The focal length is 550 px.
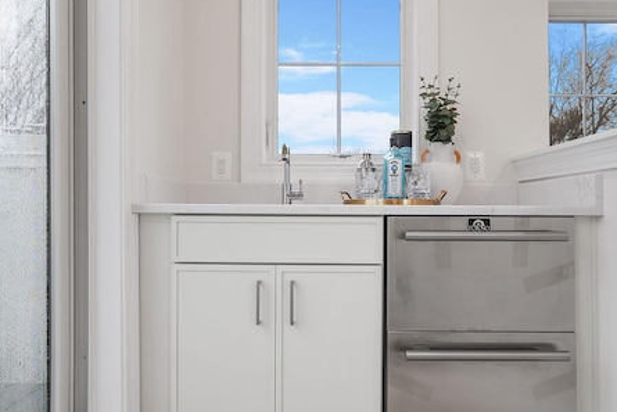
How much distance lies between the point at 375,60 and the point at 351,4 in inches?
10.8

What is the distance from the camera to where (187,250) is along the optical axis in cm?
175

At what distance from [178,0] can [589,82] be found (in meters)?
1.97

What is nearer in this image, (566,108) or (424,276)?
(424,276)

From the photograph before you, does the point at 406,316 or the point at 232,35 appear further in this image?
the point at 232,35

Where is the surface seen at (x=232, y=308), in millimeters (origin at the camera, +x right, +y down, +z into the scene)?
(-236, 320, 1735)

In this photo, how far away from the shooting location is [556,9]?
266 cm

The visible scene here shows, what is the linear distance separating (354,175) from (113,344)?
121 cm

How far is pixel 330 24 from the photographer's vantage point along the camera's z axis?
2.53 meters

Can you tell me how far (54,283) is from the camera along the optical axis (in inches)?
59.0

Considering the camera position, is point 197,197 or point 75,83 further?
point 197,197

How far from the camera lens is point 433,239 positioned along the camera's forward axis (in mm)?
1709

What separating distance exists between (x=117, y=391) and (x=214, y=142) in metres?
1.11

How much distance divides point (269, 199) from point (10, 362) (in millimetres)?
1265

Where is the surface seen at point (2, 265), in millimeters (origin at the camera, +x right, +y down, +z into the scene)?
(-678, 132, 1256)

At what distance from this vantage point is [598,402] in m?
1.70

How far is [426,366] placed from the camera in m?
1.69

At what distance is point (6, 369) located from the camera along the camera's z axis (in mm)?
1271

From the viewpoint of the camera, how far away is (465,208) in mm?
1707

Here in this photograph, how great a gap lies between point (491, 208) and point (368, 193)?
636mm

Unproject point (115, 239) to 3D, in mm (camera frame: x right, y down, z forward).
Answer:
(-564, 98, 1647)
